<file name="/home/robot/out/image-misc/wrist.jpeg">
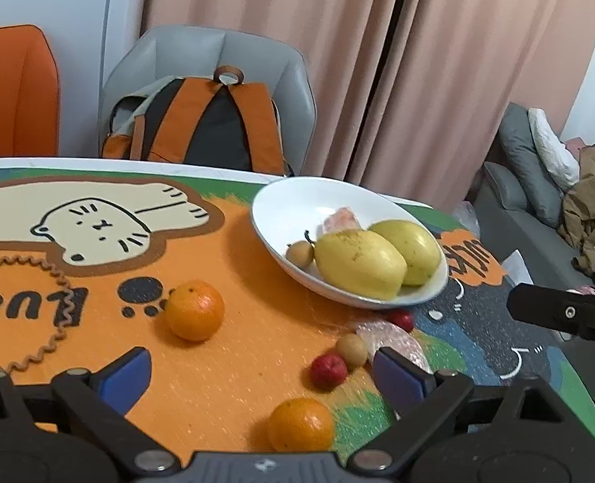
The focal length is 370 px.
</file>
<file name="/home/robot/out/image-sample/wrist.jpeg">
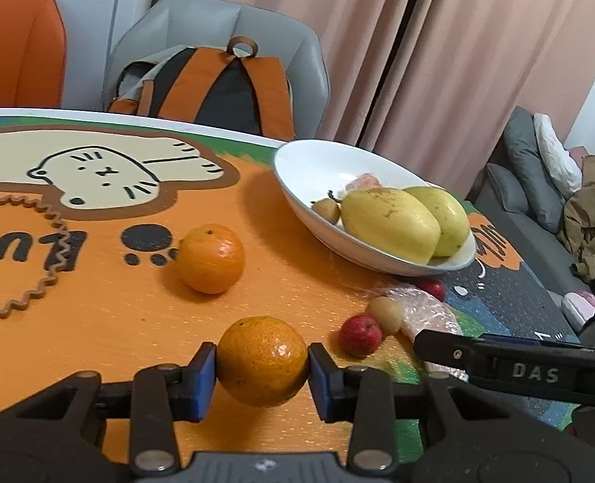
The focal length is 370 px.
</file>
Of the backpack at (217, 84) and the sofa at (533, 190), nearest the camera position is the backpack.
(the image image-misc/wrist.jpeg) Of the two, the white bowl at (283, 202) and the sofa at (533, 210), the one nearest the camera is the white bowl.
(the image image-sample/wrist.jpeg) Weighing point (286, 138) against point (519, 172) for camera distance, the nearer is point (286, 138).
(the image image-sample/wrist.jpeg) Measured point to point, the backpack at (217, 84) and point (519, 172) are 1807 mm apart.
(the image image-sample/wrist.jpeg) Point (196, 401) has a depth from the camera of 93 mm.
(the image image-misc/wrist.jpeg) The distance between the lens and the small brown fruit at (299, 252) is 325 mm.
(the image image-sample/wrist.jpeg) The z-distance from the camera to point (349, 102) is 1530 mm.
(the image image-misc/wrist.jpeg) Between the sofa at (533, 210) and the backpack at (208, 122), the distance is 1822 mm.
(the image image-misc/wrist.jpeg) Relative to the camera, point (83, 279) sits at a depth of 266 mm.
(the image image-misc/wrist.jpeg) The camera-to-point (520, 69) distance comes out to 1593 mm.
